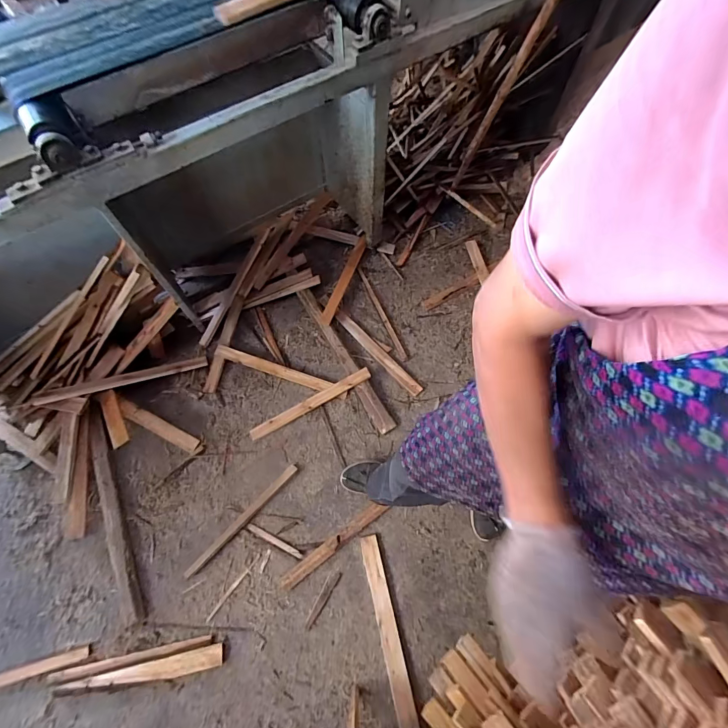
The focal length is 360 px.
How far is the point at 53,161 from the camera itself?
0.714 metres

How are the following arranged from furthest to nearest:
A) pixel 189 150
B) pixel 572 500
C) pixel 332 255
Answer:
pixel 332 255 > pixel 189 150 > pixel 572 500

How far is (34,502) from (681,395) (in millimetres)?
1718

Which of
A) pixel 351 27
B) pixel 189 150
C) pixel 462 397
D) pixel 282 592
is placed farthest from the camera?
pixel 282 592

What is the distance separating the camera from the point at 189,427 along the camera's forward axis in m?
1.313

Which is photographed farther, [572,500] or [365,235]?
[365,235]

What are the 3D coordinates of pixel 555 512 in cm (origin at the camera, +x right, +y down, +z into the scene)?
(19.9, 15.5, 38.1)

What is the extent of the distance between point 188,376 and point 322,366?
524 mm

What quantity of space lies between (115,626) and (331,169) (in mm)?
1761

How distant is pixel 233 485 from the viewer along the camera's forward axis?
123.6 centimetres

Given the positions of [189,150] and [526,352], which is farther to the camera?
[189,150]

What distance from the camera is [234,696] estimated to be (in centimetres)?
99.1

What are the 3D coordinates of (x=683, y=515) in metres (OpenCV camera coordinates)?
(0.229, 0.109, 0.264)

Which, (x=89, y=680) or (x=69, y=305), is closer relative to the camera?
(x=89, y=680)

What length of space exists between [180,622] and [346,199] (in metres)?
1.623

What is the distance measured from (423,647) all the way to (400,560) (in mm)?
228

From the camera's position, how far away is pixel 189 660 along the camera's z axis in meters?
1.019

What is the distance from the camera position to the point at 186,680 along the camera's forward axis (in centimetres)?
100.9

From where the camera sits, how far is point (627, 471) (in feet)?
0.947

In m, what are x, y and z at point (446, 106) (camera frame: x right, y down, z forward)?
(0.354, -1.103, 1.595)

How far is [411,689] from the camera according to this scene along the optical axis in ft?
3.264

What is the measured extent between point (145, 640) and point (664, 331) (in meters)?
1.442

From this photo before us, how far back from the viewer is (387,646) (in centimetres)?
104.5
